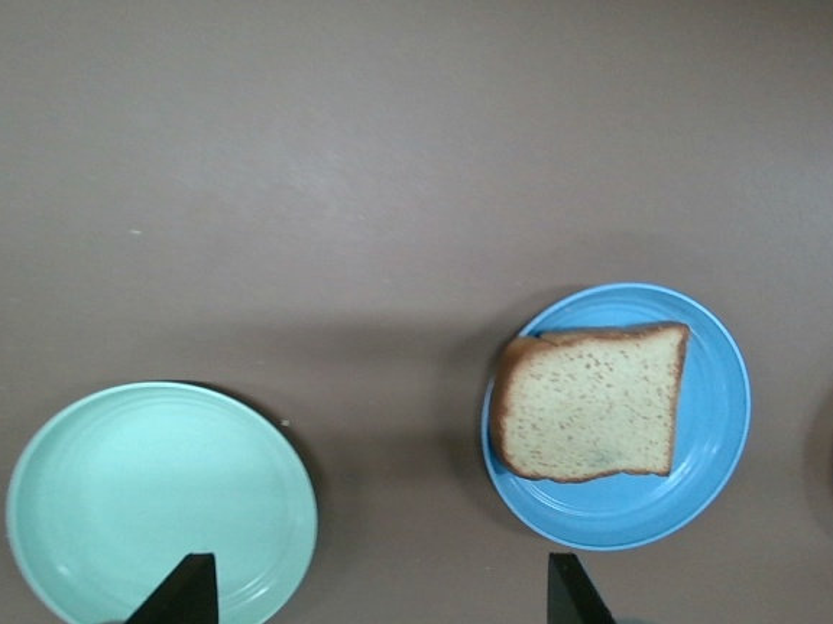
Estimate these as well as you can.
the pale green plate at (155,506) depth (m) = 0.396
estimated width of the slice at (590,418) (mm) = 134
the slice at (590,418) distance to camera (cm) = 37.7
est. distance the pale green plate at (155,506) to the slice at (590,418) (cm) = 31.1
